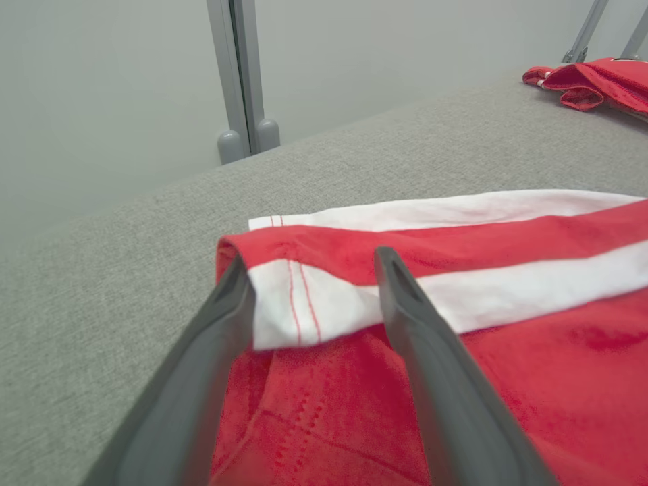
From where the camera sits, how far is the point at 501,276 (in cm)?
13.4

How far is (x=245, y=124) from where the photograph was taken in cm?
53.6

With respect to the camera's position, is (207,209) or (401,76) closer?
(207,209)

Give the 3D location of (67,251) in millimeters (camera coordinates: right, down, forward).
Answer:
(-148, 5, 190)

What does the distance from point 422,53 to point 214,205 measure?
24.65 inches

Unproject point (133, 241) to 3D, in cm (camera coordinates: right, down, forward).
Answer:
(-11.0, -0.1, 19.1)

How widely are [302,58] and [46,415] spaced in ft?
1.766

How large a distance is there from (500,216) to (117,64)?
1.467ft

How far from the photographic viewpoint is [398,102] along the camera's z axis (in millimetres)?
697

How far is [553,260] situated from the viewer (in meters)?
0.136

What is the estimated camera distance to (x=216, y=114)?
493mm

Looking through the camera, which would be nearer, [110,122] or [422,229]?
[422,229]

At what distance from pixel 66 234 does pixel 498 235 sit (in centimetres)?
24.3

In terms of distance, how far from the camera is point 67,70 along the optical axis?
0.361m

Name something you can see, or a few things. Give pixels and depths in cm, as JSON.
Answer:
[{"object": "grey post", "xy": [241, 75], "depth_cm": 49.2}]

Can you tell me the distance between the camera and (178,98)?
1.469 ft

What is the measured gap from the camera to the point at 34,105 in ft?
1.191

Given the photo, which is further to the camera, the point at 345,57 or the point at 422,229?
the point at 345,57
